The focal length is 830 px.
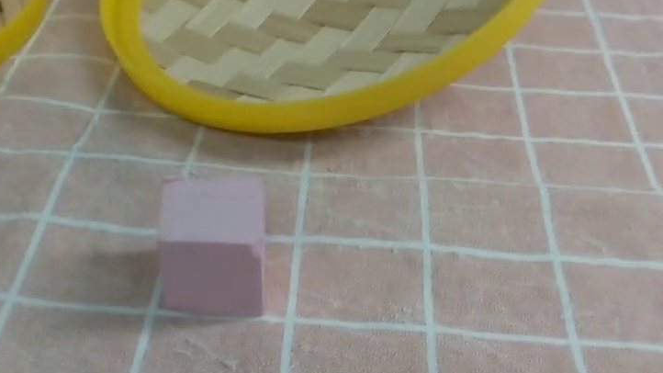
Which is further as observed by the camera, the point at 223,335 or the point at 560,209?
the point at 560,209

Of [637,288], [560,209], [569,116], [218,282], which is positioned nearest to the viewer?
[218,282]

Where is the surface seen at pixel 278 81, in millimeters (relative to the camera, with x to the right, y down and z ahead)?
(-25, -50, 398)

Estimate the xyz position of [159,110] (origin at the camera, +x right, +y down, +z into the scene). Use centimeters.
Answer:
(-8.0, -3.5, 38.9)

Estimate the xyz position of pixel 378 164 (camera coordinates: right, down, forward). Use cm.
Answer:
(2.0, -0.9, 36.4)

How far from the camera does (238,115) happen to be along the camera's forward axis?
0.368 metres

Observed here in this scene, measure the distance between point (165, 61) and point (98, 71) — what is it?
0.033 m

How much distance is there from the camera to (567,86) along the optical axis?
419mm

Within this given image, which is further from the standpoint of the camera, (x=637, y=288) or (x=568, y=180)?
(x=568, y=180)

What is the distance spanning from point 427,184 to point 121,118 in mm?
144

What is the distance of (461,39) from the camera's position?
0.380 metres

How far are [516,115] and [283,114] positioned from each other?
11.3 cm

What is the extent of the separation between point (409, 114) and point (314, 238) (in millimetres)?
97

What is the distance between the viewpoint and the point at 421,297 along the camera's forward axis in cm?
30.3

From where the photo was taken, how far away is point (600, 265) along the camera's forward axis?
320 mm

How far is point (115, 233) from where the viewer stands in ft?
1.060

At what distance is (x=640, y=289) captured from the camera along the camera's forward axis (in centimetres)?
31.1

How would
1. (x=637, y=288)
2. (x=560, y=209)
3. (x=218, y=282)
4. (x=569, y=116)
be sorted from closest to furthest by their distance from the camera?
(x=218, y=282) → (x=637, y=288) → (x=560, y=209) → (x=569, y=116)

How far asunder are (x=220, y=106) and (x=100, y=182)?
64mm

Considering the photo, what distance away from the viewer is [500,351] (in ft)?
0.935

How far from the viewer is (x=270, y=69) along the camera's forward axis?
40.7 centimetres

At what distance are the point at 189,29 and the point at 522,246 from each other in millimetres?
208

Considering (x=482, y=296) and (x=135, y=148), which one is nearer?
(x=482, y=296)
